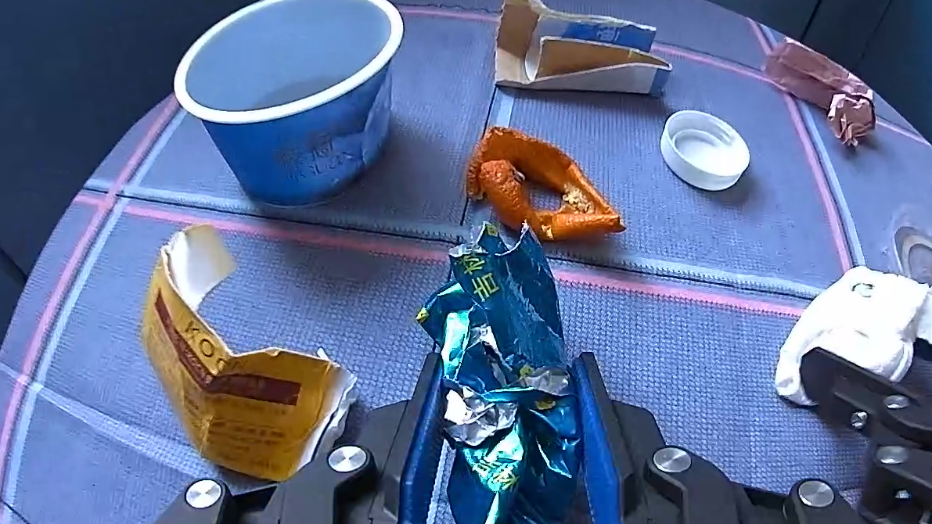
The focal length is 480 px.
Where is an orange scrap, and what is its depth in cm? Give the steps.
Pixel: (509, 157)
Opposite edges: (470, 160), (624, 225)
Size in pixels = √((624 − 470)² + (225 − 160)²) = 167 px
Physical size ≈ 5.8 cm
Depth = focal length × physical size ÷ size in pixels = 480 × 5.8 ÷ 167 = 16.7 cm
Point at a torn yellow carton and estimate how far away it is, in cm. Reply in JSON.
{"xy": [257, 411], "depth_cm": 10.9}
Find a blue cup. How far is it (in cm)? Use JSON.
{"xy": [287, 84], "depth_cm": 18.3}
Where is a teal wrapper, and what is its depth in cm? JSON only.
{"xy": [496, 327], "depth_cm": 10.0}
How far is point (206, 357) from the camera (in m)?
0.100
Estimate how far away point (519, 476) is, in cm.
9.0
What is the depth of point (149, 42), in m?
0.264
